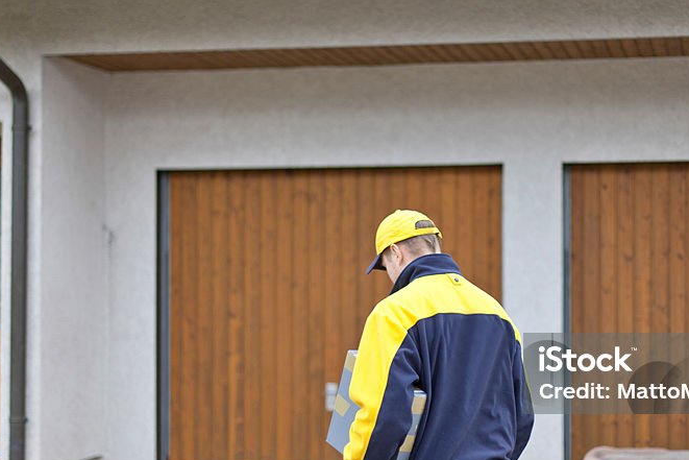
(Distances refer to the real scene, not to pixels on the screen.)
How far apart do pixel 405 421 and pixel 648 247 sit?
5363mm

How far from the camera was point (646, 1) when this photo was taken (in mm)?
8250

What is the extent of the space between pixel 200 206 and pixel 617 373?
133 inches

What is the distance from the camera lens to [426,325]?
4216 mm

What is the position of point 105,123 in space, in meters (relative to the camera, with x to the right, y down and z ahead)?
(-1.83, -0.81, 9.95)

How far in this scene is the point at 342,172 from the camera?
9.58 meters

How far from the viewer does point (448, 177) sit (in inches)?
369

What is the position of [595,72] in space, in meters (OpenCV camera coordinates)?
(1.79, -1.12, 9.04)

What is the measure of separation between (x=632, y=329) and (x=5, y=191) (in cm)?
456

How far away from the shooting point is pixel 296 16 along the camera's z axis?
8814mm

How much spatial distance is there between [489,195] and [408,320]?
5211 mm

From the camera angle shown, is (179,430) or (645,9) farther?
(179,430)

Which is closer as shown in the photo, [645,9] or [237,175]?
[645,9]

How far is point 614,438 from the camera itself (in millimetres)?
9093

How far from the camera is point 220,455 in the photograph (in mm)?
9743

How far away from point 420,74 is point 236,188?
1.66 meters

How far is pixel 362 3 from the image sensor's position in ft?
28.6

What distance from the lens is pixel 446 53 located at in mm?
8960

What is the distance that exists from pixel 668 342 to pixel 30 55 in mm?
4964

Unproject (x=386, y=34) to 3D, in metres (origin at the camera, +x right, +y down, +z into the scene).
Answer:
(0.28, -1.32, 8.66)
